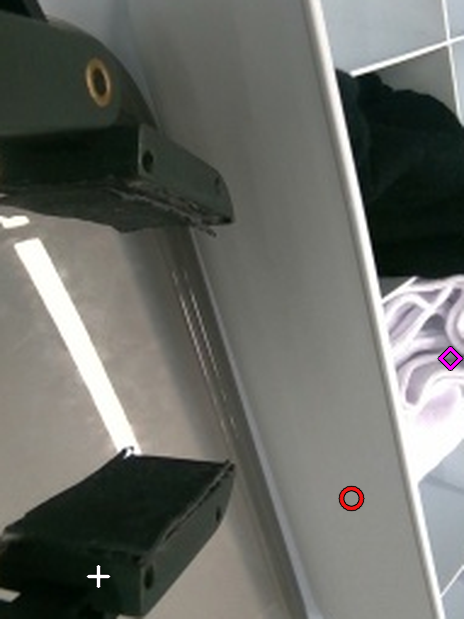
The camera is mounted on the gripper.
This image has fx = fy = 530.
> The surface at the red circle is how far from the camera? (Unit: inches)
~6.4 inches
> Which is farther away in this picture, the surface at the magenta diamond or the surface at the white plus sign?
the surface at the magenta diamond
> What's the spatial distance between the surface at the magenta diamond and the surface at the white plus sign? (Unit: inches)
~5.2 inches
